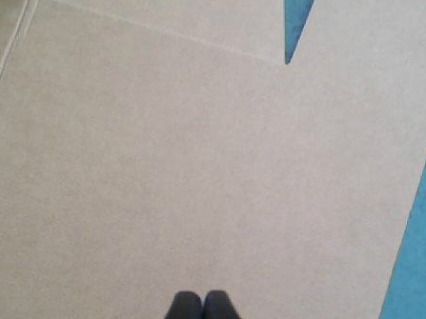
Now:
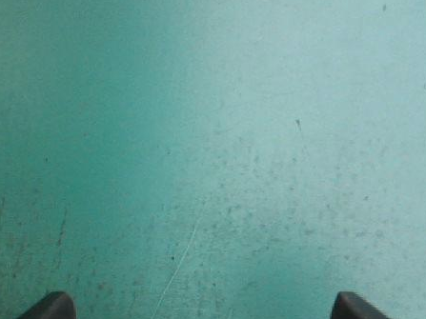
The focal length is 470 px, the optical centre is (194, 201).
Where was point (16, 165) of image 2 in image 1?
out of view
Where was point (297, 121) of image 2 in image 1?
out of view
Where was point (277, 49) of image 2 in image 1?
out of view
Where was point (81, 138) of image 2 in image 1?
out of view
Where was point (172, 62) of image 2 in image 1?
out of view
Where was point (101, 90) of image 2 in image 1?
out of view
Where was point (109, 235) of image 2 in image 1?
out of view
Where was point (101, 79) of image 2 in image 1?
out of view
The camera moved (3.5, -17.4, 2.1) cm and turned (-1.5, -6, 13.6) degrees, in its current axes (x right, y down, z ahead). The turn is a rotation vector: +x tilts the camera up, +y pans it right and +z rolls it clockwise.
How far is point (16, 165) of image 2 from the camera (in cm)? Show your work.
In image 1: out of view, so can't triangulate
Estimated depth ~ 32.9 cm
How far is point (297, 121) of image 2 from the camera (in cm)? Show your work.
In image 1: out of view, so can't triangulate
Estimated depth ~ 29.6 cm
